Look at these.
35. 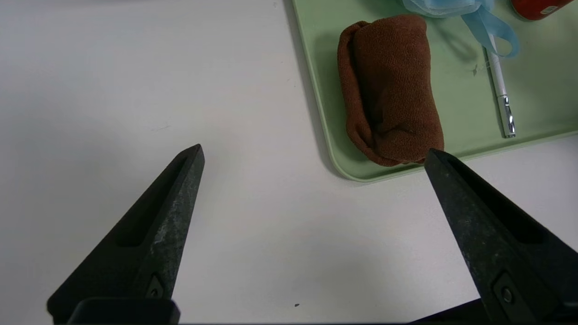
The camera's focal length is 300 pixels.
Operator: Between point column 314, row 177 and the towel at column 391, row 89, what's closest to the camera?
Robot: the towel at column 391, row 89
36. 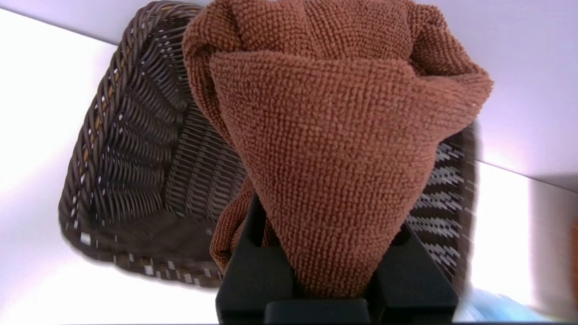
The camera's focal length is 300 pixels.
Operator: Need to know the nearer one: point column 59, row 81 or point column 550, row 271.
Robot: point column 59, row 81
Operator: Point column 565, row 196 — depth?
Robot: 0.400 meters
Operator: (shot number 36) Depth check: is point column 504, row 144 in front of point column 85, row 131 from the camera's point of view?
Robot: no
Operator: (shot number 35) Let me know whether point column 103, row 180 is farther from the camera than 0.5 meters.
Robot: no
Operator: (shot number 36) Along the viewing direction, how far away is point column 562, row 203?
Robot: 0.395 meters
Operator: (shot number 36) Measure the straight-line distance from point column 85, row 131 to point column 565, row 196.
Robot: 0.555 meters
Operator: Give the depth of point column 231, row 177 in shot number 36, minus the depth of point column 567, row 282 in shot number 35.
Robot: 0.227 meters
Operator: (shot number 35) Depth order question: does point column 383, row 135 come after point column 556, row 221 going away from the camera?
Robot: no
